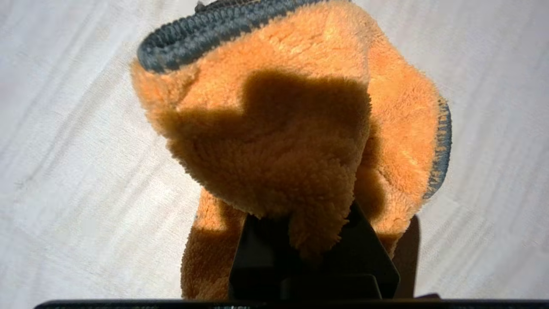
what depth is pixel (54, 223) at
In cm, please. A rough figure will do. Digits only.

15

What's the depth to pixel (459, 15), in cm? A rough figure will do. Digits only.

14

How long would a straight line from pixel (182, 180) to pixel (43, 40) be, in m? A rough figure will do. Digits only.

0.11

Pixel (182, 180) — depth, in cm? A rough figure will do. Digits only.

15

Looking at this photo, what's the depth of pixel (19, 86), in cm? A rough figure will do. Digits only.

15

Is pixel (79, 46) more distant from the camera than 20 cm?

no

